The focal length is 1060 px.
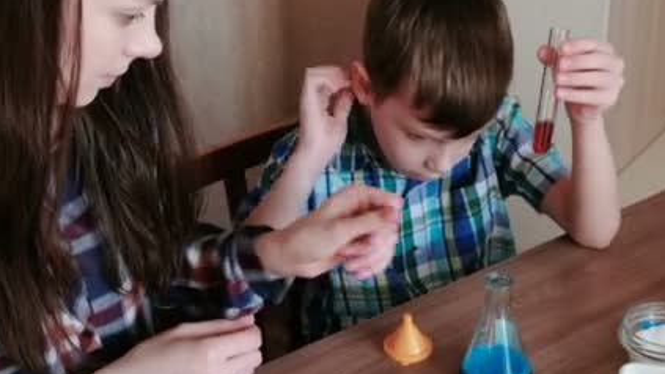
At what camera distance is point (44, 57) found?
2.87 ft

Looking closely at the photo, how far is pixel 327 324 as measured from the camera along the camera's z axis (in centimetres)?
139

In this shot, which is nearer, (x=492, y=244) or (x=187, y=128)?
(x=187, y=128)

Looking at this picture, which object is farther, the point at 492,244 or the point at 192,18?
the point at 192,18

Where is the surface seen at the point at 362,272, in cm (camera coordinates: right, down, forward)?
(3, 9, 106)

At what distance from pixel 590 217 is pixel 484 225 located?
21 cm

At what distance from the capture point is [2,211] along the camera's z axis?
949mm

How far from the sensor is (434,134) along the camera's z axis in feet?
4.03

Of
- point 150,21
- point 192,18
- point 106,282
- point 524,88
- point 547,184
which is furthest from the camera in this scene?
point 192,18

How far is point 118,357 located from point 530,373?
0.44 m

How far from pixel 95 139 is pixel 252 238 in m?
0.20

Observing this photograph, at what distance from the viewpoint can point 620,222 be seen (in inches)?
49.9

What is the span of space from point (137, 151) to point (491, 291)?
1.35 ft

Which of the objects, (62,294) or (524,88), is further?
(524,88)

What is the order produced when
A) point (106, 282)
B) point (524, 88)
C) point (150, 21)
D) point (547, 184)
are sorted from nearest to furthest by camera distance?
1. point (150, 21)
2. point (106, 282)
3. point (547, 184)
4. point (524, 88)

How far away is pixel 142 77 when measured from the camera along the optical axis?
1118 mm

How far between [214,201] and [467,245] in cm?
95

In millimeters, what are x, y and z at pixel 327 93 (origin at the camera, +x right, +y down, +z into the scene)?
(-6, -114, 1291)

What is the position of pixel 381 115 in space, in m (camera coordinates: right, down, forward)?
(0.06, -0.09, 1.28)

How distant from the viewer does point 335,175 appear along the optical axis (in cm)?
136

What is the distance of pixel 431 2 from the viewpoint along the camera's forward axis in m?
1.24

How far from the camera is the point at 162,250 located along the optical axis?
1.14 m

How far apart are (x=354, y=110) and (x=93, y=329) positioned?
447 mm
